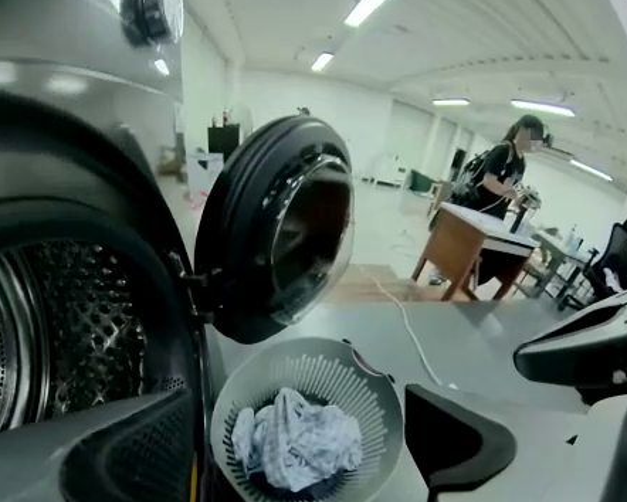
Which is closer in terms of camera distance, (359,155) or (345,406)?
(345,406)

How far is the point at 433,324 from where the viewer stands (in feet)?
3.092

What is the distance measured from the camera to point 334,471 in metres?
0.296

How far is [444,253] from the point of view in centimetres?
120.6

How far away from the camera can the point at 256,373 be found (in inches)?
15.78

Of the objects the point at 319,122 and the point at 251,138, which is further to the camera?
the point at 319,122

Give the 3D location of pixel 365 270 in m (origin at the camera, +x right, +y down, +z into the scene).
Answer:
(0.386, 0.137, 1.577)

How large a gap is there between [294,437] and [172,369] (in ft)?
0.930

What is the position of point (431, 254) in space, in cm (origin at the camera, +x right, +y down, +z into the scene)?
(76.7, 0.7, 131.6)

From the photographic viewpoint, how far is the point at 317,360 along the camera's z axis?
46.7cm

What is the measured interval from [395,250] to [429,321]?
1453 mm

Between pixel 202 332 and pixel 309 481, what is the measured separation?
373 millimetres

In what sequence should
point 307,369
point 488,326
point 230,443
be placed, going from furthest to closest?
point 488,326
point 307,369
point 230,443

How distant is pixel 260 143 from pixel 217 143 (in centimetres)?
274.7

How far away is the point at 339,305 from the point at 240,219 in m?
0.806

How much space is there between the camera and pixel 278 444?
0.332 m

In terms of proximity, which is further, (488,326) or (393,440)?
(488,326)

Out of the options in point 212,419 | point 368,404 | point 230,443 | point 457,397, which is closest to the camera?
point 457,397

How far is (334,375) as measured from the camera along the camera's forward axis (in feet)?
1.561

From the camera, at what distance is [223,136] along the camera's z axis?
8.015ft

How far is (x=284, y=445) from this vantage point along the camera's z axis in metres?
0.328

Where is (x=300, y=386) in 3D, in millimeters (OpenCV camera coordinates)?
(-33, 374, 519)

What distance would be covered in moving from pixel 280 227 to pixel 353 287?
3.508 feet
